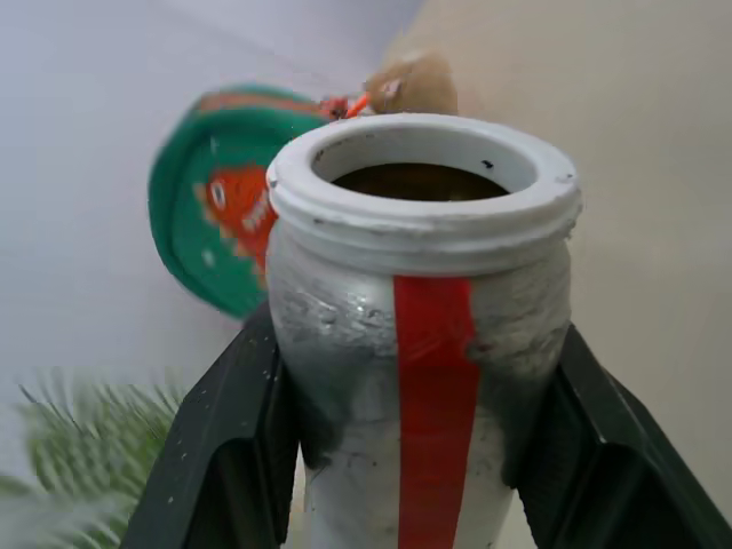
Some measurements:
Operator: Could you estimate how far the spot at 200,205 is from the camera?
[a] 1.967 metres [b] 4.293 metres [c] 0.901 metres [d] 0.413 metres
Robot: [d] 0.413 metres
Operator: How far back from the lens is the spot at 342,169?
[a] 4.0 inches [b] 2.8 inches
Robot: [b] 2.8 inches
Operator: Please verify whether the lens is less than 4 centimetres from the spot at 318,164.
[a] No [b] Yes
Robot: [a] No
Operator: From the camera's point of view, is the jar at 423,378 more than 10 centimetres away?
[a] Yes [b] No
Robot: [b] No
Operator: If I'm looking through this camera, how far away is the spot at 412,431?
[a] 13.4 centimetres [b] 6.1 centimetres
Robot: [b] 6.1 centimetres
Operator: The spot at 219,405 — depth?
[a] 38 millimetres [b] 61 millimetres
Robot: [b] 61 millimetres
